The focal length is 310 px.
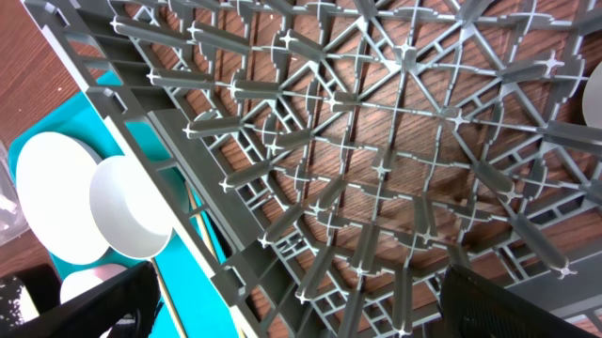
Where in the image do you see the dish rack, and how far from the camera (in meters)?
(377, 141), 0.279 meters

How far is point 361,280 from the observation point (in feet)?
1.01

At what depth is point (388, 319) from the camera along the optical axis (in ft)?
0.96

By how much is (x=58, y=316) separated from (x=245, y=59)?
0.27m

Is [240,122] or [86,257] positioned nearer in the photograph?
[240,122]

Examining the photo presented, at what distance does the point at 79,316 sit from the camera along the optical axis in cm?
6.3

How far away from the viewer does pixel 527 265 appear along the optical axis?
9.84 inches

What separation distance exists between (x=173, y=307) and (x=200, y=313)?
40 millimetres

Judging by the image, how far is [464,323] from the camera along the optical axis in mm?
83

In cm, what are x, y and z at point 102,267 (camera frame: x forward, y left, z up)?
(41.1, 26.5, -13.5)

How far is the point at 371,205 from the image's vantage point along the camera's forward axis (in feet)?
0.96

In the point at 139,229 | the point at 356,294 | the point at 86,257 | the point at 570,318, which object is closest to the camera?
the point at 570,318

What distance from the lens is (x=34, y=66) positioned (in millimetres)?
413

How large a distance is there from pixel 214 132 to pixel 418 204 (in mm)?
183

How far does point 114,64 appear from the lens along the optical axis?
0.949ft

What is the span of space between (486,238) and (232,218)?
0.23 m

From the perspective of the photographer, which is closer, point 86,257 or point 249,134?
point 249,134

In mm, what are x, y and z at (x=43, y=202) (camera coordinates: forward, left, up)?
(445, 375, -51)
